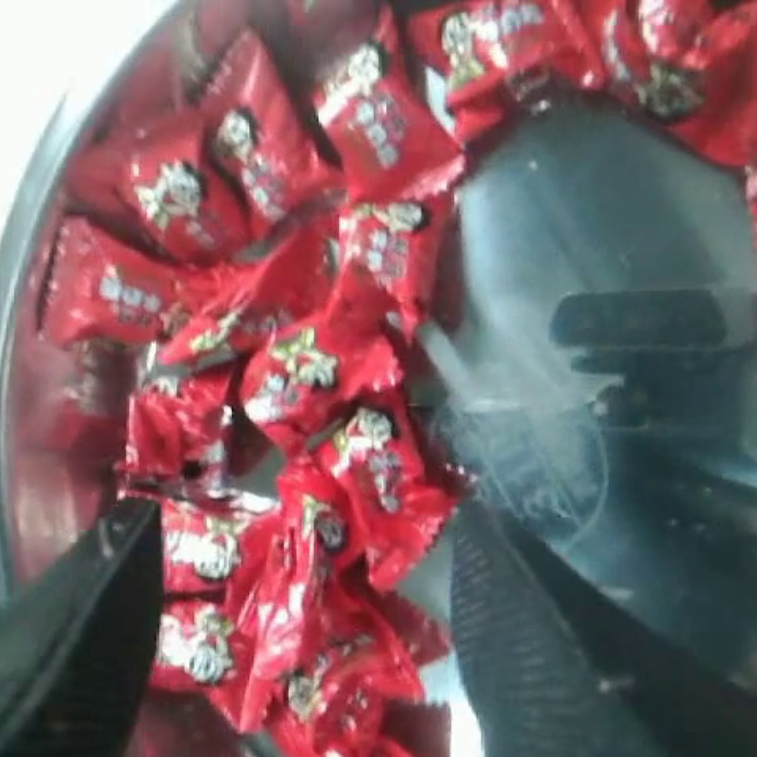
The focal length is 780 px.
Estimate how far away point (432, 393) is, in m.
0.17
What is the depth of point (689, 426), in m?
0.15
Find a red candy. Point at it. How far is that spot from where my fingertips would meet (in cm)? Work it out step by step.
Where the fingertips would meet: at (313, 551), depth ≈ 12.0 cm
Red candy: at (398, 153), depth ≈ 16.6 cm
Ahead = object depth - fingertip depth = 16.6 - 12.0 = 4.6 cm
Right of the fingertips ≈ 1.8 cm
Down from the fingertips ≈ -7.3 cm
Straight-line distance = √(ahead² + right² + down²) = √(4.6² + 1.8² + (-7.3)²) = 8.8 cm
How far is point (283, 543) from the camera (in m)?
0.17
